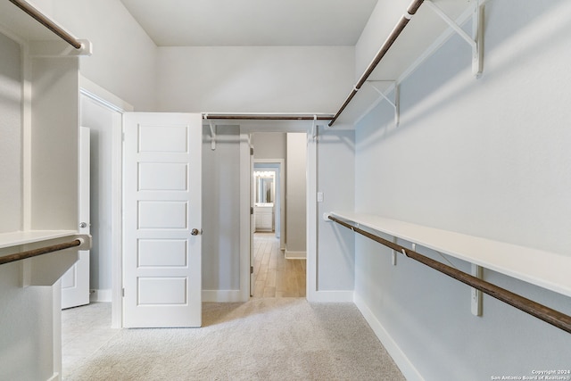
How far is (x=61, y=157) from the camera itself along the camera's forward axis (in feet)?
4.25

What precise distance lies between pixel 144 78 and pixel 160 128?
0.71 metres

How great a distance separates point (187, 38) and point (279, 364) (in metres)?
3.21

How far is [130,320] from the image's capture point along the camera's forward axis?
7.60 ft

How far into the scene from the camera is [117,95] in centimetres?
215

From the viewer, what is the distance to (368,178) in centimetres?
246

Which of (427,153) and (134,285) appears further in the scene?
(134,285)

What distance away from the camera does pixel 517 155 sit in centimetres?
89

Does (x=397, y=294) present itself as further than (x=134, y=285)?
No

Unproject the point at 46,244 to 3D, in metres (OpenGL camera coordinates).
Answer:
(-1.16, -0.26, -1.21)

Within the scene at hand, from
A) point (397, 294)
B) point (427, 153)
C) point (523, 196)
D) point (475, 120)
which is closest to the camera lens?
point (523, 196)

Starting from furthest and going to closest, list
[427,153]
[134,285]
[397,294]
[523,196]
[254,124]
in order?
[254,124] > [134,285] > [397,294] > [427,153] > [523,196]

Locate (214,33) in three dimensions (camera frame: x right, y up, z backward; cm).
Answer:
(-74, 163, -260)

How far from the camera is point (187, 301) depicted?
2.33 m

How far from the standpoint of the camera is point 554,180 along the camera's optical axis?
765mm

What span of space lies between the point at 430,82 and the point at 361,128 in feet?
4.03

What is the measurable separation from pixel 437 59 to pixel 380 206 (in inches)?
45.5

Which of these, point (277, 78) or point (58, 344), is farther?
point (277, 78)

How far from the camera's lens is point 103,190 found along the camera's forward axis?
3.01m

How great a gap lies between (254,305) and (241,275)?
36 centimetres

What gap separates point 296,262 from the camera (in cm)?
469

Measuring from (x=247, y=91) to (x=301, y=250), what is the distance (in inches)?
131

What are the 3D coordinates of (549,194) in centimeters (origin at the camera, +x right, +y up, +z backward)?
(83, -1, -78)
